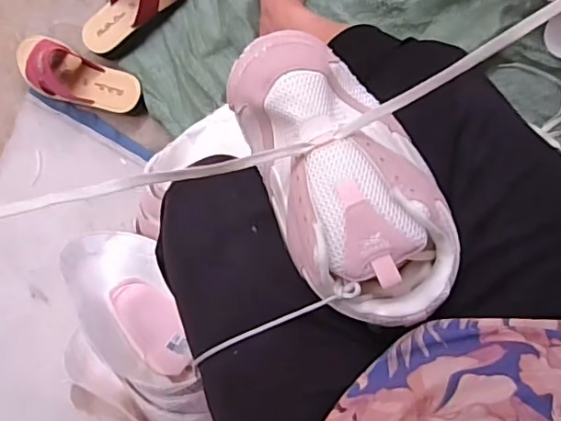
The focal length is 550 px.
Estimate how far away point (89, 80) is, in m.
0.826
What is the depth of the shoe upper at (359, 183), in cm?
43.6
